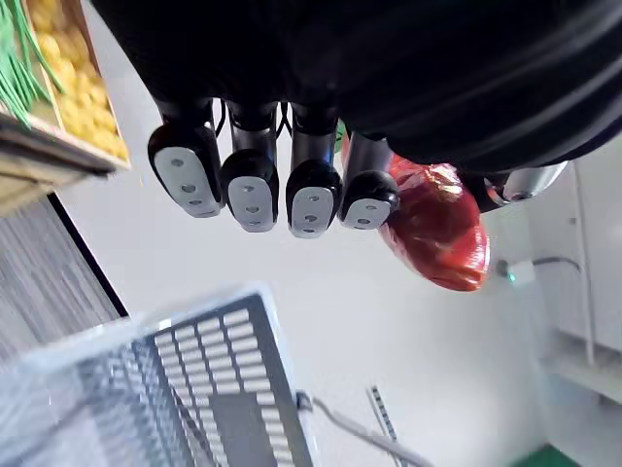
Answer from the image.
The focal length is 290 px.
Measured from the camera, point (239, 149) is 10.4 cm away.
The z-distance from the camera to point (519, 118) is 6.1 cm.
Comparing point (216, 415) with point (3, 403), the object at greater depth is point (216, 415).
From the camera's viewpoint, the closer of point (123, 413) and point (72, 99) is point (123, 413).
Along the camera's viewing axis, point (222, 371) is 31.0 cm out.
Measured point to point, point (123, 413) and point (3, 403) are 13.7 cm apart.
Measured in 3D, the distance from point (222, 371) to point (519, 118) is 32.8 cm.
